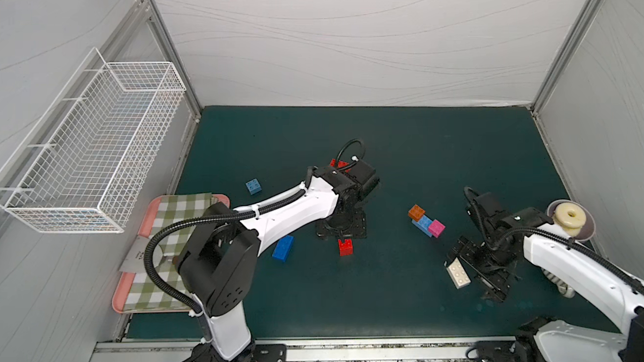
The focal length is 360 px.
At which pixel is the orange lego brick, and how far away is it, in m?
(415, 212), 0.943 m
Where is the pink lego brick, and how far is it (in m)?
(435, 228), 0.920 m
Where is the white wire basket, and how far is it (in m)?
(74, 171), 0.678 m
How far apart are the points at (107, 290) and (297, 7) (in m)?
0.83
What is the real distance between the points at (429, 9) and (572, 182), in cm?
68.8
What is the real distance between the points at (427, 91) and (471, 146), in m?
0.24
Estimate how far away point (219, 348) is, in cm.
60.8
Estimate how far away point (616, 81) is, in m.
0.92
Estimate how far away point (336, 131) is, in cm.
115.1
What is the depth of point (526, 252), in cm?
58.6
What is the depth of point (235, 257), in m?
0.46
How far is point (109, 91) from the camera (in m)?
0.78
